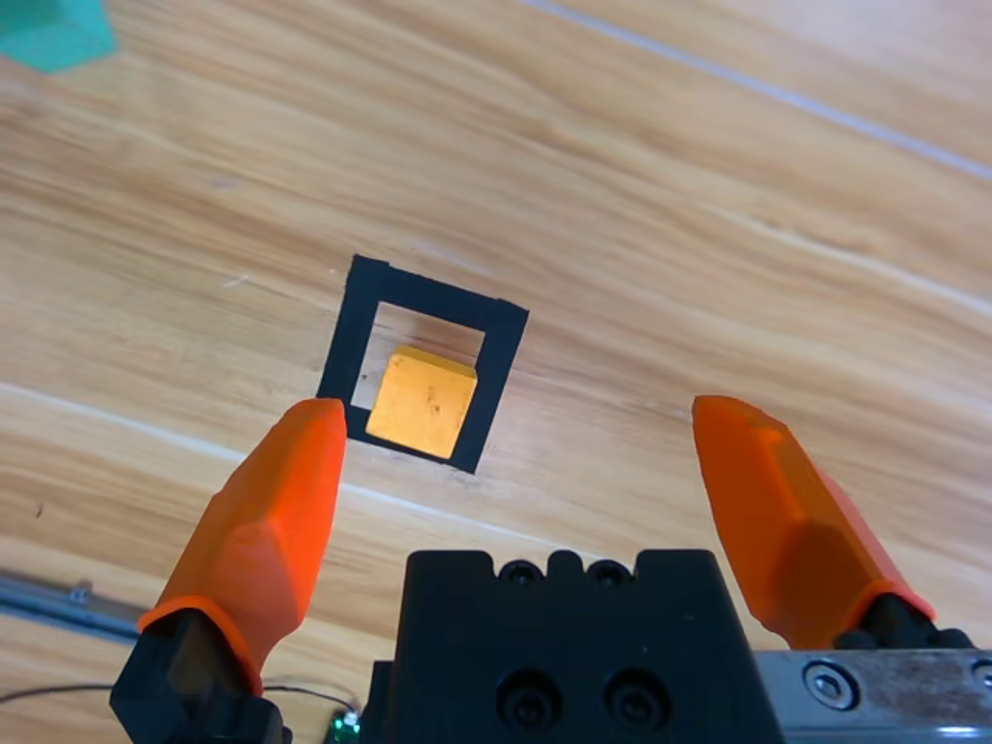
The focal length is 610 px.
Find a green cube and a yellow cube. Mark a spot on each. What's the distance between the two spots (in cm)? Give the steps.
Green cube: pixel (53, 31), depth ≈ 27.8 cm
Yellow cube: pixel (422, 403), depth ≈ 27.3 cm
Offset across the image ≈ 24.3 cm
Depth offset = 27.8 - 27.3 = 0.5 cm
Straight-line distance = √(offset across the image² + depth offset²) = √(24.3² + 0.5²) = 24.3 cm
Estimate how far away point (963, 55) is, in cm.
33.0
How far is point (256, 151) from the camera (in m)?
0.325
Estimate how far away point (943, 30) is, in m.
0.327
